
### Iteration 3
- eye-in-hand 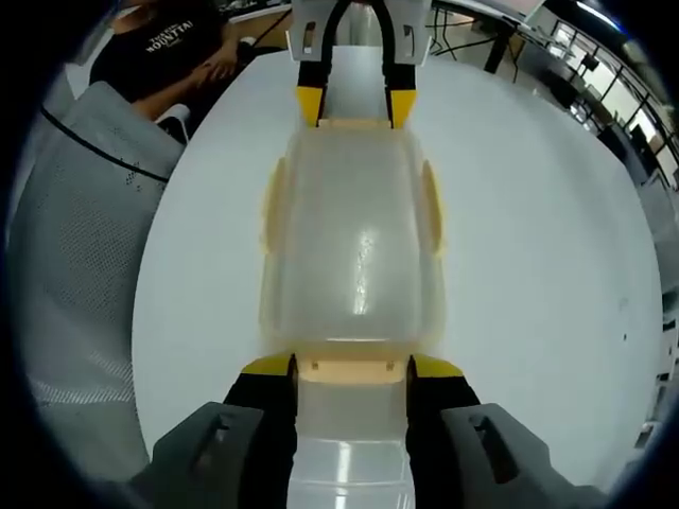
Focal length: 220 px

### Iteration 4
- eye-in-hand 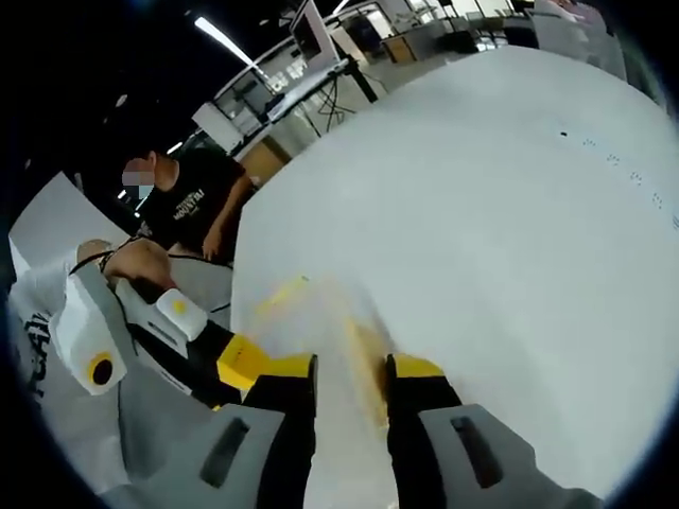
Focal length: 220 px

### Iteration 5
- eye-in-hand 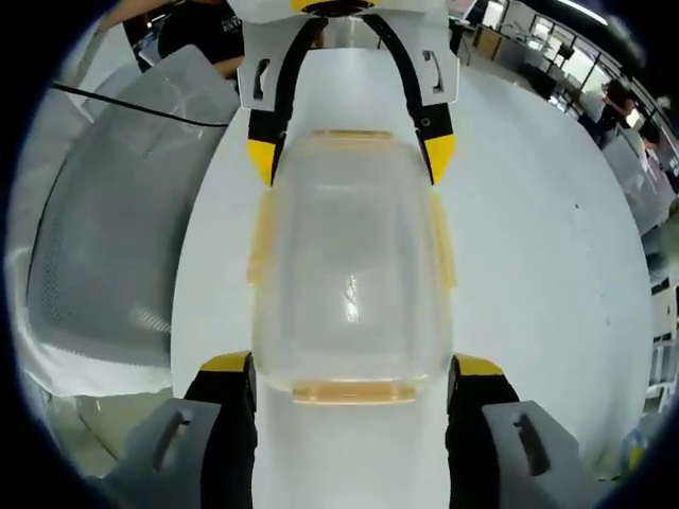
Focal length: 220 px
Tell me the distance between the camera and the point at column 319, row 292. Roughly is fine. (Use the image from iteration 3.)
14 centimetres

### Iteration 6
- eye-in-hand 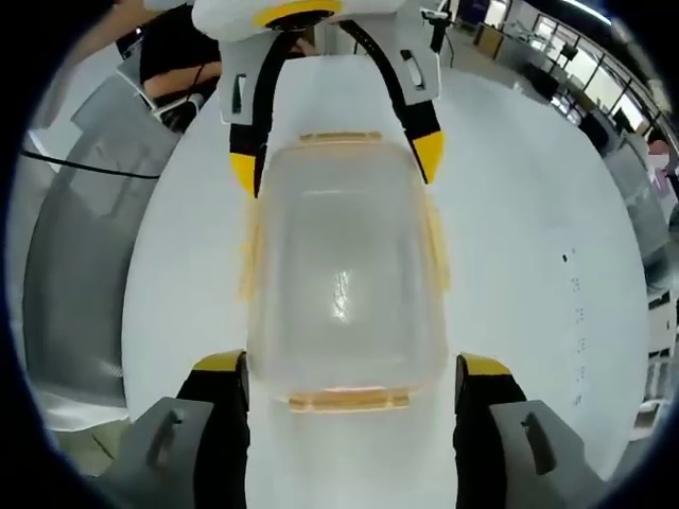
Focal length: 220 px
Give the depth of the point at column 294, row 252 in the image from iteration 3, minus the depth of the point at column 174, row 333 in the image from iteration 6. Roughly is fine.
-3 centimetres
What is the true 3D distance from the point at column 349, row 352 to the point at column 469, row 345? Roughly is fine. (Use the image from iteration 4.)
11 centimetres
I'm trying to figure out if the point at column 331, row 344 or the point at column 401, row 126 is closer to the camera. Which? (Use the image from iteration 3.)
the point at column 331, row 344
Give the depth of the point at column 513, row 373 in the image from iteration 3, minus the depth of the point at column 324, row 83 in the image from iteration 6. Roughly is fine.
-19 centimetres
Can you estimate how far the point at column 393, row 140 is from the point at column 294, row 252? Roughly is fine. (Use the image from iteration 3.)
13 centimetres
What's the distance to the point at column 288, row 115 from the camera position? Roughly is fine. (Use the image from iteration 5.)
12 centimetres
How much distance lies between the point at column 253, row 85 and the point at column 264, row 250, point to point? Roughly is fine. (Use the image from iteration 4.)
448 centimetres
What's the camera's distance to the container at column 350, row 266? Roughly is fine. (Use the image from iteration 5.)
18 centimetres
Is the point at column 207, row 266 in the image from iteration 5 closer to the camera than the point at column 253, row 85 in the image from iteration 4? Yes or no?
yes
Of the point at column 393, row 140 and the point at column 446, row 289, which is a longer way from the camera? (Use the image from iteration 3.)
the point at column 393, row 140
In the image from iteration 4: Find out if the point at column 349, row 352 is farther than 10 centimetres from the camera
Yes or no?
yes
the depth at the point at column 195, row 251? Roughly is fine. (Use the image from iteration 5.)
20 centimetres
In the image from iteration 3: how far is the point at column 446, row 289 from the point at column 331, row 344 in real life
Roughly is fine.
8 centimetres
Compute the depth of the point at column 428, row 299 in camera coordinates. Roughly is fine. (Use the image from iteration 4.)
19 centimetres
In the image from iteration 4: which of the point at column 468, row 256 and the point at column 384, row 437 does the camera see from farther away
the point at column 468, row 256
